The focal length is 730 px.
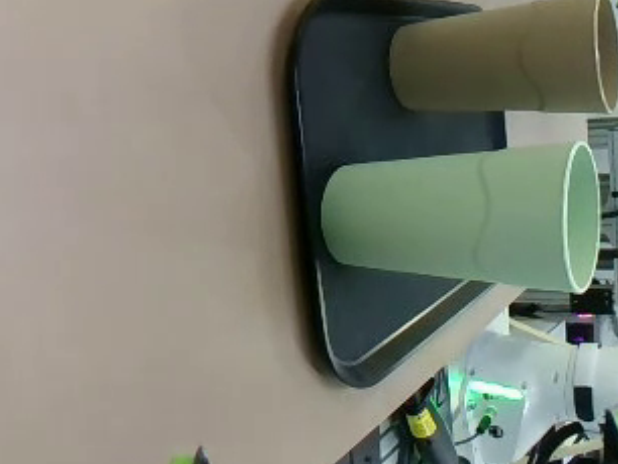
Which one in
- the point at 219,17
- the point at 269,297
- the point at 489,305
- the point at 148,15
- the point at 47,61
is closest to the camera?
the point at 47,61

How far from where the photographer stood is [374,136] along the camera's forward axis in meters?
0.512

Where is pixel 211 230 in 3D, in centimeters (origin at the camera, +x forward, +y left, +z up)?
(37.8, 5.1, 0.0)

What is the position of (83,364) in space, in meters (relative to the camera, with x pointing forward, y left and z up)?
(0.310, 0.100, -0.058)

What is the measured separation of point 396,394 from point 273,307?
0.184 m

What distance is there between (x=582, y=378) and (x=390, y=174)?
1.926 ft

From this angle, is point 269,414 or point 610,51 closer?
point 269,414

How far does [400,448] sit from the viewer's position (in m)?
0.848

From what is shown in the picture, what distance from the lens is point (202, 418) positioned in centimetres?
37.7

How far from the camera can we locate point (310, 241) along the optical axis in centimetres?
44.2

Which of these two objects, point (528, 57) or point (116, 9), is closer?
point (116, 9)

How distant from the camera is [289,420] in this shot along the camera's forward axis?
1.443 feet

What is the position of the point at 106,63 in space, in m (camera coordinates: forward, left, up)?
(0.312, 0.092, 0.073)

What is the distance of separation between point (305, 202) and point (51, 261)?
18.0 cm

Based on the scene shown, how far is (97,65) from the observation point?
1.013ft

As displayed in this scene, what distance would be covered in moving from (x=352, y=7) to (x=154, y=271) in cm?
23.2

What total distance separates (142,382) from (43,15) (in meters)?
0.172

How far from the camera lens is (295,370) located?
446 mm

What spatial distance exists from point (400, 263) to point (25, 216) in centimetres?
23.0

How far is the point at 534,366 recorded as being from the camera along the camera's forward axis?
0.920 metres

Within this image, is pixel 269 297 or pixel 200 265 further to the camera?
pixel 269 297

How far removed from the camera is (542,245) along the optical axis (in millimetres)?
370

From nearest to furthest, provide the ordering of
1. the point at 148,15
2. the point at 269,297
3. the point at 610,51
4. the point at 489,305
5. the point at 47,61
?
1. the point at 47,61
2. the point at 148,15
3. the point at 269,297
4. the point at 610,51
5. the point at 489,305
